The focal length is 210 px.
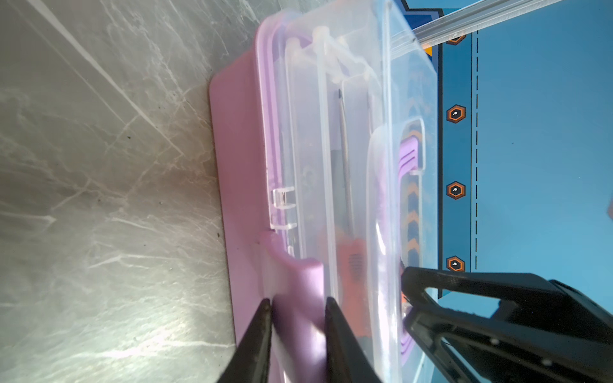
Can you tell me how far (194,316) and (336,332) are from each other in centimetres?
12.9

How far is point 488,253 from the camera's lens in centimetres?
56.4

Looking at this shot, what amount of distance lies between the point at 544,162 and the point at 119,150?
2.523 ft

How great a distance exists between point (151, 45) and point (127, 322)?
0.159 metres

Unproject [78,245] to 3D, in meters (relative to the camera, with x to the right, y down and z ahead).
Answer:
(-0.114, 0.028, 0.111)

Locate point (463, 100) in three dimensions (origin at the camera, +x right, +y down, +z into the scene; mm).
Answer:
(446, -220, 581)

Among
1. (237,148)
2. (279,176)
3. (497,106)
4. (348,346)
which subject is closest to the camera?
(348,346)

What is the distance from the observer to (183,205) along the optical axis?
0.150 meters

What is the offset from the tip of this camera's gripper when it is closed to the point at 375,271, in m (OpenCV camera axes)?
(0.041, -0.010, 0.018)

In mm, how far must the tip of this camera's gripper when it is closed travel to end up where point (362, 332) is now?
47

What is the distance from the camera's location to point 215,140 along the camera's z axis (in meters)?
0.163

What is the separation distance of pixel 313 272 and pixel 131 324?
12.4 centimetres

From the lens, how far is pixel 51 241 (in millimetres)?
104

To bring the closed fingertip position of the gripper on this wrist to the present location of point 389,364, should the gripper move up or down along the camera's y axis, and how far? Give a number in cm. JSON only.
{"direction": "down", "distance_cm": 4.0}

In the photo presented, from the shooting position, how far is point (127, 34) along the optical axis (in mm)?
125

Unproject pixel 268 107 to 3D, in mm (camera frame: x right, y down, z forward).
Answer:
(-16, -39, 113)

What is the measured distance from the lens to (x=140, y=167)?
0.131 meters

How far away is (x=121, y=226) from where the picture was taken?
0.124 metres

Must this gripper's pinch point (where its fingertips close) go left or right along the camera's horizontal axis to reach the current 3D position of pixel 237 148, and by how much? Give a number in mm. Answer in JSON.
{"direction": "left", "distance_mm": 40}

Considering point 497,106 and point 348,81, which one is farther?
point 497,106

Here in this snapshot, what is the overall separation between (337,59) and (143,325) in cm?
17.9

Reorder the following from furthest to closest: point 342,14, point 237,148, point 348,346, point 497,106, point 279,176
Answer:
point 497,106, point 237,148, point 279,176, point 342,14, point 348,346

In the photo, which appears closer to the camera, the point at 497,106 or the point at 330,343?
the point at 330,343

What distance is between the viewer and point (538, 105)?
49.7cm

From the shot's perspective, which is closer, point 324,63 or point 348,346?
point 348,346

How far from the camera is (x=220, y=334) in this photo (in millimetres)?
173
